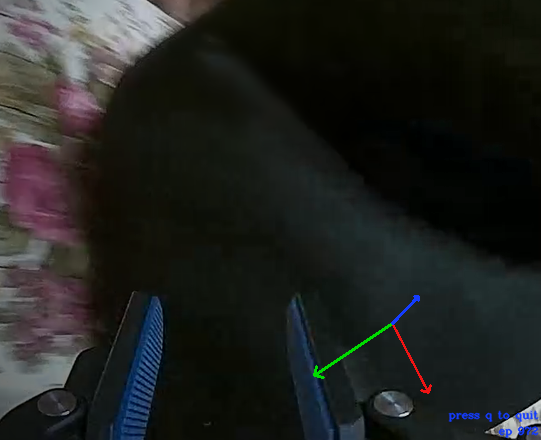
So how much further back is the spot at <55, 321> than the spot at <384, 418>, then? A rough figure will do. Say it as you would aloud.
Thirteen centimetres
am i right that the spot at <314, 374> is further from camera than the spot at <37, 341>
No
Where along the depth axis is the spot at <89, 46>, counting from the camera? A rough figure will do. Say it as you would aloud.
Thirty-five centimetres
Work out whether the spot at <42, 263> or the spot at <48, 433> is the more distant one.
The spot at <42, 263>
